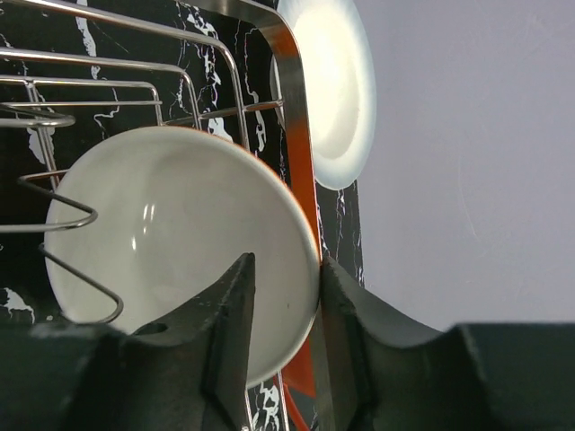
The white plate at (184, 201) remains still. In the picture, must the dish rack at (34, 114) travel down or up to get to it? down
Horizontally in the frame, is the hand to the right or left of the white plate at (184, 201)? right
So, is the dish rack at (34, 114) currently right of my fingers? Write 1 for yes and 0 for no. 0
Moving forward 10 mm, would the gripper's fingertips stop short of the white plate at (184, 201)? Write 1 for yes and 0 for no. 1
